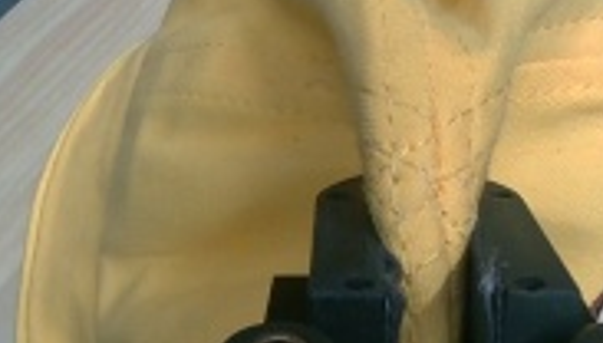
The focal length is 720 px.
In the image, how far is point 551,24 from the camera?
0.14 meters

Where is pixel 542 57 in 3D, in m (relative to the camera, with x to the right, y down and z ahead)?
(0.048, -0.023, 0.141)

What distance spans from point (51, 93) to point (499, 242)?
0.40 m

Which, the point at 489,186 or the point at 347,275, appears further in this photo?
the point at 489,186

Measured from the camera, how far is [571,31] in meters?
0.14

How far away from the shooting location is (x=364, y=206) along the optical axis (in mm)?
104

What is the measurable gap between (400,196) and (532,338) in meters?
0.03

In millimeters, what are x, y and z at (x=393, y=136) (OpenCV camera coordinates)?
(12, -4, 93)

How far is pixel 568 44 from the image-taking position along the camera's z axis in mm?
142

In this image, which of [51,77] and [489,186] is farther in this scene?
[51,77]

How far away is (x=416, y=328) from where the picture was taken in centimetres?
8.9

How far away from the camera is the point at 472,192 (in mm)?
96

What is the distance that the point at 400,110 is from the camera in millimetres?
94

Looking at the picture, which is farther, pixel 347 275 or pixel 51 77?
pixel 51 77

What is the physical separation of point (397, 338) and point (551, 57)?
0.08 meters

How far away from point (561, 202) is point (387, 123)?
5.9cm

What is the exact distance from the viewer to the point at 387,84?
0.10 m
